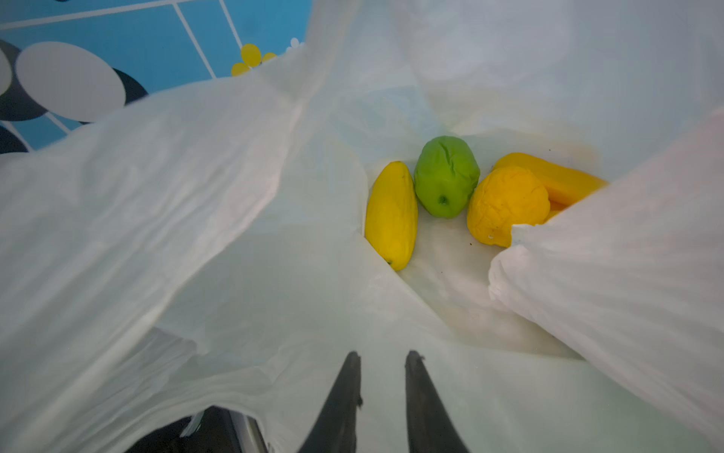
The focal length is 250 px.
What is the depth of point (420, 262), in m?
0.265
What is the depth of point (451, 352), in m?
0.212
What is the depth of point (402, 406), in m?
0.192
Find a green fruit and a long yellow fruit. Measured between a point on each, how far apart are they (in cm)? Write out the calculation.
Green fruit: at (446, 168), depth ≈ 25.6 cm
Long yellow fruit: at (390, 224), depth ≈ 23.9 cm
Difference in the image plane ≈ 7.7 cm
Depth difference = 25.6 - 23.9 = 1.7 cm
Total distance = √(difference in the image plane² + depth difference²) = √(7.7² + 1.7²) = 7.9 cm
